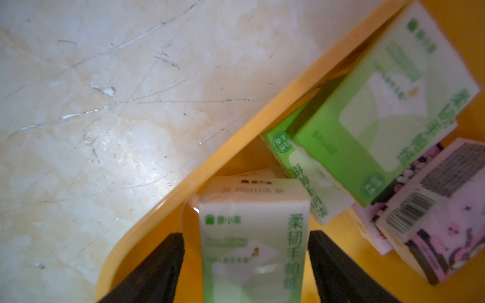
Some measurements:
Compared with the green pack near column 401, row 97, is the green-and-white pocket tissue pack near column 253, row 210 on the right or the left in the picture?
left
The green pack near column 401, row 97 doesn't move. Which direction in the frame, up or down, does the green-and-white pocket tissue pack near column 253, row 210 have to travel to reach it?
up
